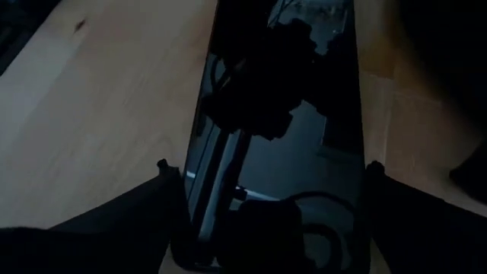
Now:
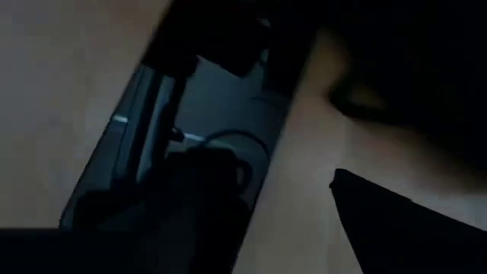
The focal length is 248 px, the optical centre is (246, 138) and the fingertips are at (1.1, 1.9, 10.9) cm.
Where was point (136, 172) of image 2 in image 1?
[200, 229]
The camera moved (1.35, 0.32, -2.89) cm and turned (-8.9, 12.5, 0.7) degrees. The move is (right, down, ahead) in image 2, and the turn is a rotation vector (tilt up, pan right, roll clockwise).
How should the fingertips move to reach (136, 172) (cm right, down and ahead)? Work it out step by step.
In image 1: (200, 229)
Lens distortion: small
Without the rotation = (200, 229) rotated by (8.9, -12.5, -0.7) degrees = (145, 193)
Parallax in y = 193 − 172 = 21 px
Pixels from centre = 193 − 138 = 55 px
Depth = (focal length × move down − pixels from centre × move ahead) / parallax = (248 × 0.32 − 55 × (-2.89)) / 21 = (79.36 − (-158.95)) / 21 = 238.31 / 21 = 11.3 cm
Right of the camera = (x − centre x) × depth / focal length = (136 − 246) × 11.3 / 248 = -5.0 cm
Down from the camera = (y − centre y) × depth / focal length = (172 − 138) × 11.3 / 248 = 1.5 cm
From the fingertips = (right, down, depth) − fingertips = (-5.0, 1.5, 11.3) − (1.1, 1.9, 10.9) = (-6.1, -0.4, 0.4) cm
Would the fingertips close on that exact spot? no
